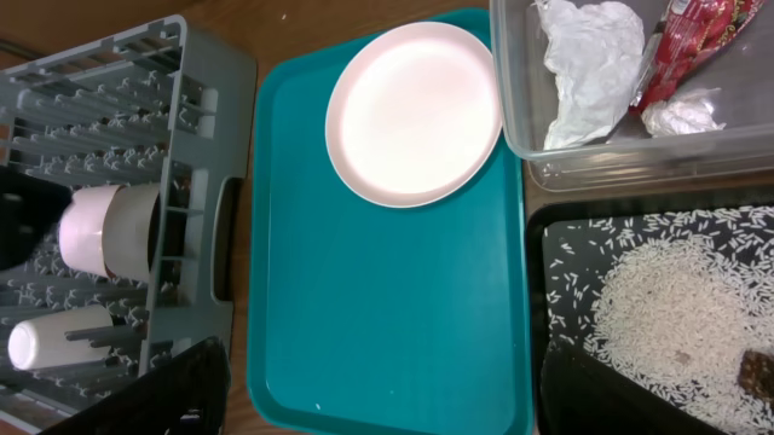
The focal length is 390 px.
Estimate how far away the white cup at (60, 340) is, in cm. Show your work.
Physical size ≈ 6.2 cm
Opposite edges: (55, 314), (65, 363)
Size in the image = √((65 - 55)² + (363 - 314)²) = 50 px
Depth = focal length × physical size / size in the image = 390 × 6.2 / 50 = 48.4 cm
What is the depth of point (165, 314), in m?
0.406
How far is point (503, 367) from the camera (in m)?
0.334
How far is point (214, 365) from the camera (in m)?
0.088
